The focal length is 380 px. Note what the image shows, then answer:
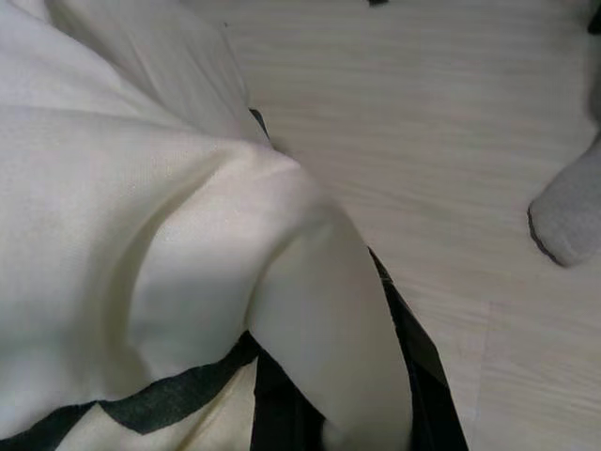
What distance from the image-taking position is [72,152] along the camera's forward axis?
62 millimetres

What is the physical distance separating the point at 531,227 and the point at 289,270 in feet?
1.87

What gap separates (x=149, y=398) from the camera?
8.1 centimetres

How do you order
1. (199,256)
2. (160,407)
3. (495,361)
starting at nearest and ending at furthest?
1. (199,256)
2. (160,407)
3. (495,361)

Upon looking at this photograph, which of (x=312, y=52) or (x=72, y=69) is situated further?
(x=312, y=52)

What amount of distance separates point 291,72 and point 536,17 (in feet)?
1.87

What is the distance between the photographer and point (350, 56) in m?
0.84

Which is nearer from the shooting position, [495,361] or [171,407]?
[171,407]

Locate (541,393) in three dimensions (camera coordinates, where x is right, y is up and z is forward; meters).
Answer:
(0.275, -0.196, 0.434)

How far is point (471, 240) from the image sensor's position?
1.768ft

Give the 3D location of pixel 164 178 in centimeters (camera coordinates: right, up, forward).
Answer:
(-2.3, 0.7, 6.3)

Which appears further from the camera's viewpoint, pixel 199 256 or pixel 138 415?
pixel 138 415

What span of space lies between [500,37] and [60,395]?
1.01 m

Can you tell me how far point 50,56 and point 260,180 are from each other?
5.7cm

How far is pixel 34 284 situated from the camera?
0.190 ft

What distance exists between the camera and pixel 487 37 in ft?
2.76

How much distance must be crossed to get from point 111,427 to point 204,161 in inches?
2.64

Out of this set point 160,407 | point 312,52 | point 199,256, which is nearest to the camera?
point 199,256

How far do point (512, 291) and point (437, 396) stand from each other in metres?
0.51

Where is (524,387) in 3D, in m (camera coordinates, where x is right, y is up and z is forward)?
(0.259, -0.193, 0.440)

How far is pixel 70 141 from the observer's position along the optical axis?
6.4cm

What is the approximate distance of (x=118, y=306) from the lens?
2.50 inches

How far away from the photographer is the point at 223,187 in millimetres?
65
